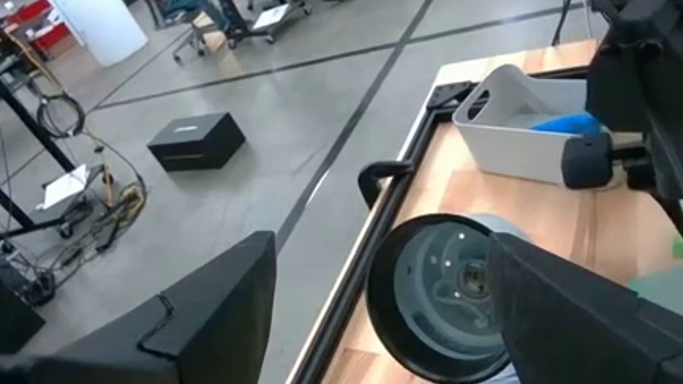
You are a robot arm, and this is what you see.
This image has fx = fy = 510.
Checking: how far is the point at (326,97) from my camera right now? Round it. The point at (326,97) lies at roughly 10ft from the camera.
Checking: how far is the point at (106,228) from my camera right now? Round it. The point at (106,228) lies at roughly 9ft from the camera.
Checking: how far is the point at (509,41) from my camera right now? Round it. The point at (509,41) lies at roughly 9ft from the camera.
Checking: how far is the point at (26,253) from my camera right now? Round it. The point at (26,253) lies at roughly 10ft from the camera.
Checking: how far is the point at (324,209) from my camera right now? Round it. The point at (324,209) lies at roughly 7ft from the camera.
